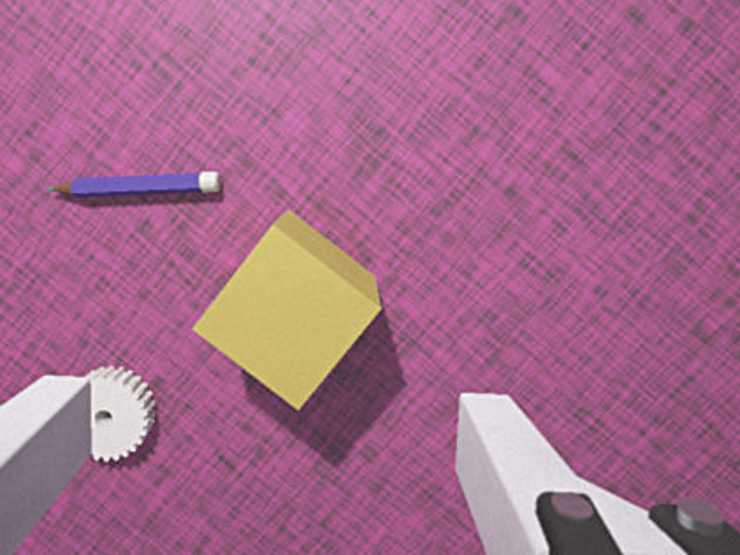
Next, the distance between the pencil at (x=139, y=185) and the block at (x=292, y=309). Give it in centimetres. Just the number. 10.3
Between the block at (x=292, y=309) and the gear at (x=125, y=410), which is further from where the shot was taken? gear
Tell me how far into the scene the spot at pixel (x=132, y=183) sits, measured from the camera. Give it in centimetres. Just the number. 24.1
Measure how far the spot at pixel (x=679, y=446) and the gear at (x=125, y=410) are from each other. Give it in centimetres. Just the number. 27.9
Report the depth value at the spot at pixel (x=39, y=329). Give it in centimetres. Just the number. 26.6
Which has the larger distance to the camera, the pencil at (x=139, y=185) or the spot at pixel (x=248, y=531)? spot at pixel (x=248, y=531)
